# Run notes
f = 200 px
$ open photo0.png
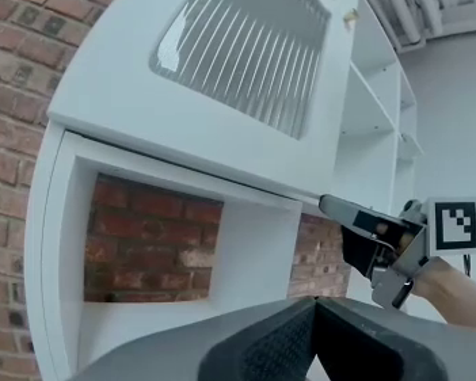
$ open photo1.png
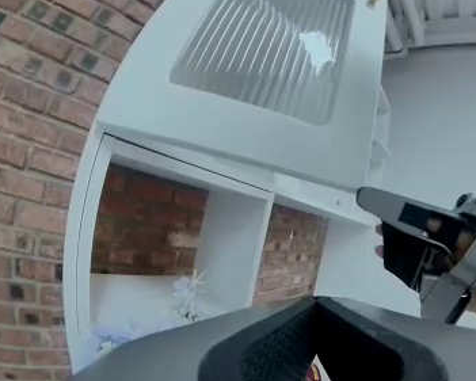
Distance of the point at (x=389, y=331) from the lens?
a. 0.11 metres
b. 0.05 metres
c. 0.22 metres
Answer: b. 0.05 metres
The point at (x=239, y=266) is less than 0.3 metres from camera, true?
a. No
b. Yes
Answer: a. No
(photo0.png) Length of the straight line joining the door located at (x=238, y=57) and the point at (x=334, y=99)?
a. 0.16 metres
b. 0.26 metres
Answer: a. 0.16 metres
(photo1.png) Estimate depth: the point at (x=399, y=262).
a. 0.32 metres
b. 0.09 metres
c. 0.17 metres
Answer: c. 0.17 metres
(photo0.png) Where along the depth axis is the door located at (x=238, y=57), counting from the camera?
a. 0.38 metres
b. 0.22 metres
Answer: b. 0.22 metres
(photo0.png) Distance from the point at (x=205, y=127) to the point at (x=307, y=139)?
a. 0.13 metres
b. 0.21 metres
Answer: a. 0.13 metres
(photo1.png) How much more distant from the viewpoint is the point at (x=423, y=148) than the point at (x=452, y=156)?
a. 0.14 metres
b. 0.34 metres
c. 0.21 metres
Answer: a. 0.14 metres
